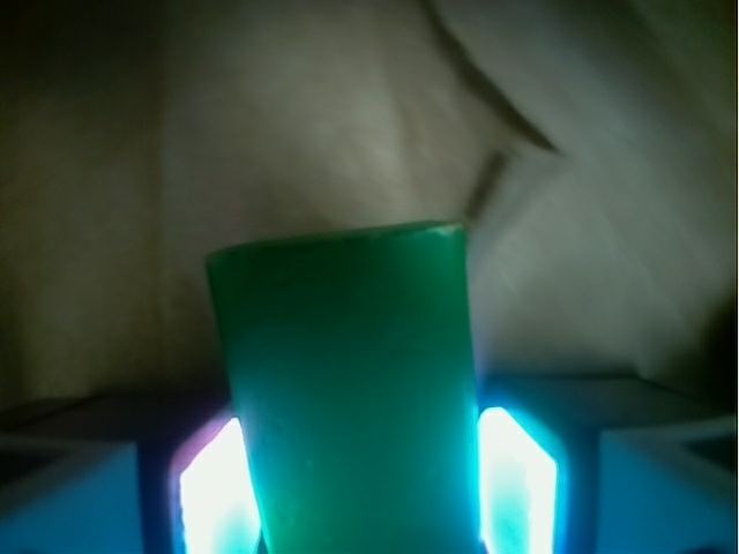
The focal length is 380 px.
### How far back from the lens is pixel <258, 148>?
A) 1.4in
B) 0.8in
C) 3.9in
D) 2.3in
D

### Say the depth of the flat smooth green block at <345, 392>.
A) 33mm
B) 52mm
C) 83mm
B

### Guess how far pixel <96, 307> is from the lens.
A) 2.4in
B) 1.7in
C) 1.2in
A

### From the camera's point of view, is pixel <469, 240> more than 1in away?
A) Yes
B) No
A

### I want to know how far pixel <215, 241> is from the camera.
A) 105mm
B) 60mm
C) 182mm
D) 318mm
B

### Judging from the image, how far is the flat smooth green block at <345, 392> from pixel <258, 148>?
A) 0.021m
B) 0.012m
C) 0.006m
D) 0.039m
D

